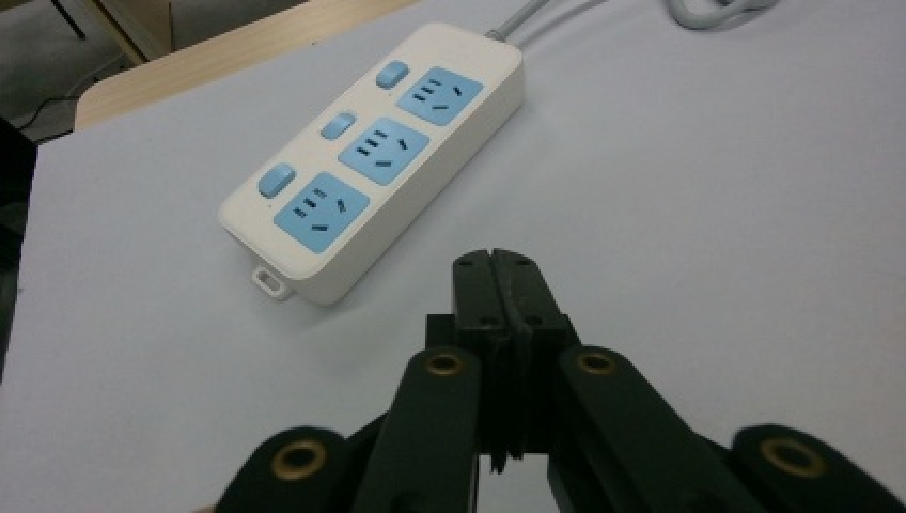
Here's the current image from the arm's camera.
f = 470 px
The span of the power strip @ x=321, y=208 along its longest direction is 17.5 cm.
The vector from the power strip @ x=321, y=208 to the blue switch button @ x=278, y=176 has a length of 3.1 cm.
